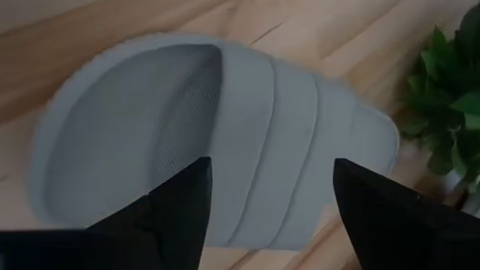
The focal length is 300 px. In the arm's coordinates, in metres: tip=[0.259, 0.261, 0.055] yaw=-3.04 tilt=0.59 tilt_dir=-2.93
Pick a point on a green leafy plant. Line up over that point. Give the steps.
Green leafy plant: pixel (477, 93)
Where the gripper would land: (252, 161)
Offset right in the picture: about 0.211 m
Offset up in the picture: about 0.007 m
Picture right, in the arm's axes = (cos(yaw), sin(yaw)) = (cos(-3.04), sin(-3.04)) = (-0.995, -0.101)
Picture up, in the arm's axes = (-sin(yaw), cos(yaw)) = (0.101, -0.995)
Move = offset right * picture right + offset up * picture up = 0.211 * (-0.995, -0.101) + 0.007 * (0.101, -0.995) = (-0.209, -0.028) m
Target = tip + move = (0.259, 0.261) + (-0.209, -0.028) = (0.050, 0.233) m
Distance to move = sqrt((-0.209)^2 + (-0.028)^2) = 0.211 m
Lined up before the move (within 0.02 m)? 0.211 >= 0.02, so no
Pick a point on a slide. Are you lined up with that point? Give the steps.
Slide: pixel (219, 129)
Where the gripper would land: (252, 161)
Offset right in the picture: about -0.014 m
Offset up in the picture: about 0.015 m
Picture right, in the arm's axes = (cos(yaw), sin(yaw)) = (cos(-3.04), sin(-3.04)) = (-0.995, -0.101)
Picture up, in the arm's axes = (-sin(yaw), cos(yaw)) = (0.101, -0.995)
Move = offset right * picture right + offset up * picture up = -0.014 * (-0.995, -0.101) + 0.015 * (0.101, -0.995) = (0.015, -0.014) m
Target = tip + move = (0.259, 0.261) + (0.015, -0.014) = (0.274, 0.247) m
Distance to move = sqrt(0.015^2 + (-0.014)^2) = 0.021 m
Lined up (within 0.02 m)? 0.021 >= 0.02, so no
